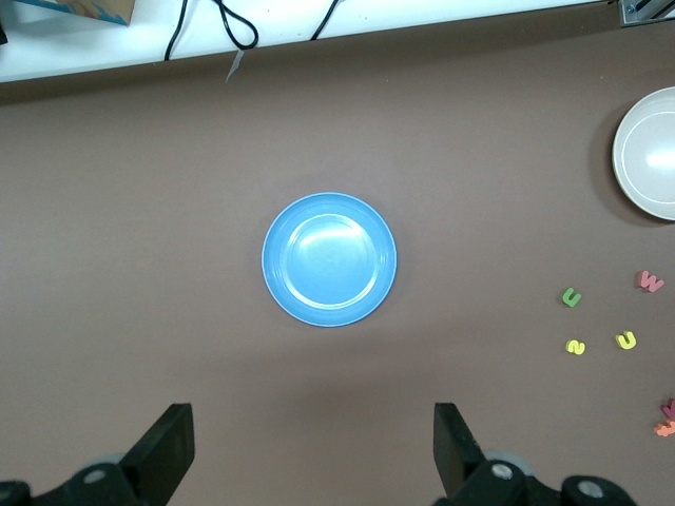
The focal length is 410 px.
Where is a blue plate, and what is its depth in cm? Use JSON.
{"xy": [329, 248], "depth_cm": 61.2}
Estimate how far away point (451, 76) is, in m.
0.619
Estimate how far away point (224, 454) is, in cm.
62.3
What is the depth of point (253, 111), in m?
0.622
